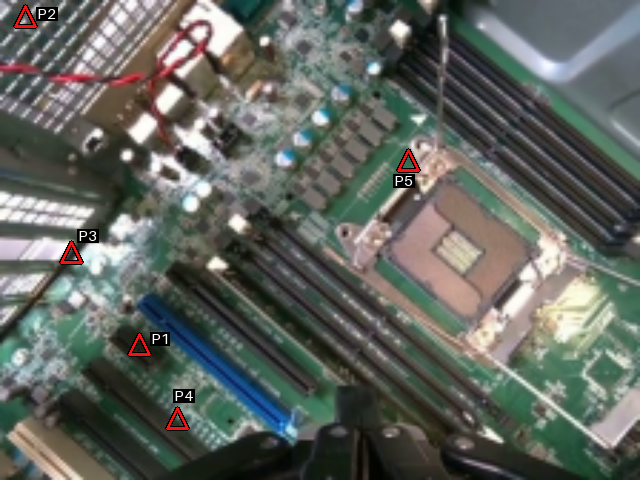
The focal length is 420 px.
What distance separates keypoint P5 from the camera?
20.7 centimeters.
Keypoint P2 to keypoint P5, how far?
15.7 centimeters.
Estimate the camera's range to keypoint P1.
19.9 centimeters.
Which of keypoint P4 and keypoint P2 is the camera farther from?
Keypoint P4.
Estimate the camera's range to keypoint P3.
20.8 centimeters.
